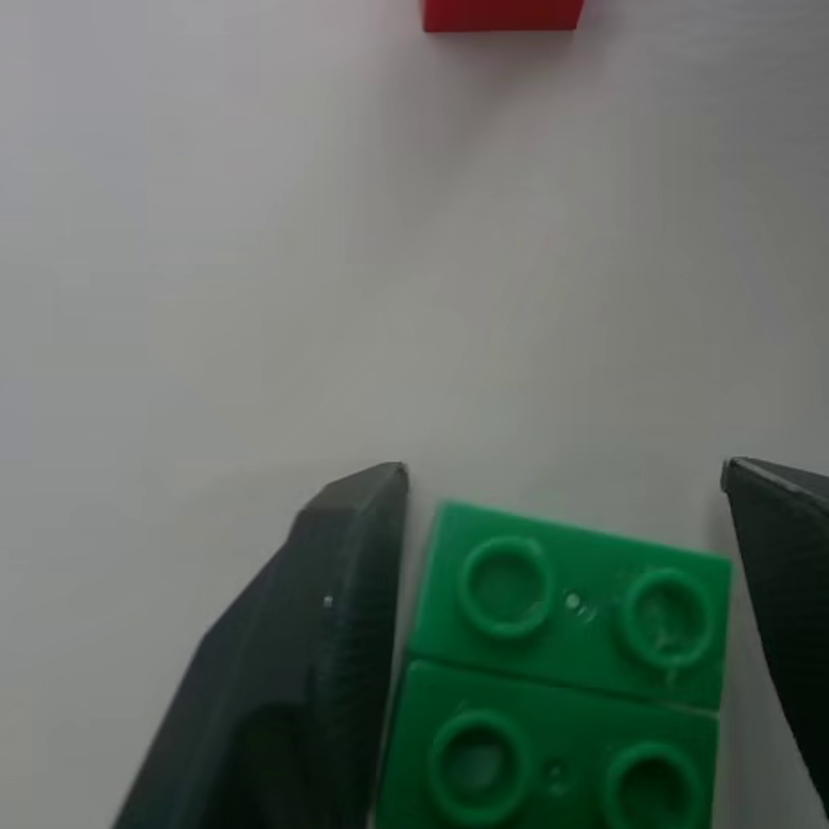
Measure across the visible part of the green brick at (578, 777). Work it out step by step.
Actual size ≈ 3.7 cm
Edges: (388, 745), (711, 800)
Size in the image = √((711 - 388)² + (800 - 745)²) = 328 px
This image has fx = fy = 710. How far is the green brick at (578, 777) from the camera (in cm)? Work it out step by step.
Distance = focal length · actual size / size in the image = 710 · 3.7 / 328 = 8.0 cm
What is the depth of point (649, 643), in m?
0.082
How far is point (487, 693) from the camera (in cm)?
8.0
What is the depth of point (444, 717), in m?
0.079
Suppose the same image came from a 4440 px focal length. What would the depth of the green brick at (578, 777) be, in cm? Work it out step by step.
Distance = focal length · actual size / size in the image = 4440 · 3.7 / 328 = 50.1 cm
